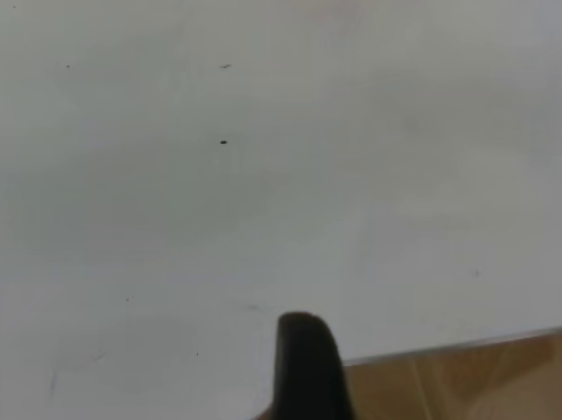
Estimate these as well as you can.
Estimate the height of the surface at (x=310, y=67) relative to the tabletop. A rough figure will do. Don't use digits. zero centimetres
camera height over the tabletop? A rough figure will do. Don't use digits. forty-two centimetres
